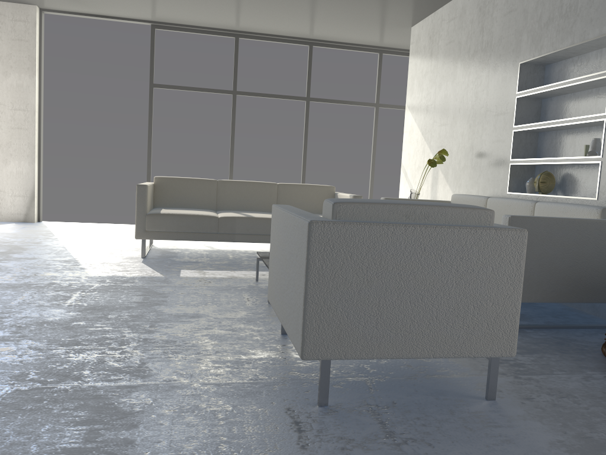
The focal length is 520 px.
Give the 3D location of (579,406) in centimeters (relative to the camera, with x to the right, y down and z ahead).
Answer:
(94, 61, 179)

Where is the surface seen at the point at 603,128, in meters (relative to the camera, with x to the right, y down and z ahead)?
(1.95, -0.64, 3.40)

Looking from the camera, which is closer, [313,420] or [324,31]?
[313,420]

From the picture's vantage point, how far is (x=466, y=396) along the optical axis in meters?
1.82

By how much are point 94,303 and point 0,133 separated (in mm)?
4348

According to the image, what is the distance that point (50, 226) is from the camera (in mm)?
6021

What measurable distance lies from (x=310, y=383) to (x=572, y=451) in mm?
828

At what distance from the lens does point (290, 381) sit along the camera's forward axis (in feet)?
6.11

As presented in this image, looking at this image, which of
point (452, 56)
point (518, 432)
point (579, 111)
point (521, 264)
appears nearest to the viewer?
point (518, 432)

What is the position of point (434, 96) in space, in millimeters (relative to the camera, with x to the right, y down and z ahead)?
(1346, -1334, 5366)

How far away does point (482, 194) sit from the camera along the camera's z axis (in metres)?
4.41

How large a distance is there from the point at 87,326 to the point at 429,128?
13.5 ft

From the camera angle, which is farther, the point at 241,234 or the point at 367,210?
the point at 241,234

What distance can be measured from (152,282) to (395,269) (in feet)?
6.96

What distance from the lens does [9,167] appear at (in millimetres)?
6128

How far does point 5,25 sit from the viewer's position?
5.97 metres

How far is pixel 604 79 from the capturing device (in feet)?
10.5

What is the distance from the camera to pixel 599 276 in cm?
274

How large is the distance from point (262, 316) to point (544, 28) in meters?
2.83

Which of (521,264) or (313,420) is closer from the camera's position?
(313,420)

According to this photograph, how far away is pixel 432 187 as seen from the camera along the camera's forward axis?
17.5ft

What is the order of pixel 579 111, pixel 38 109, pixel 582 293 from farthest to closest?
1. pixel 38 109
2. pixel 579 111
3. pixel 582 293

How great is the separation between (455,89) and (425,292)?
12.2 ft
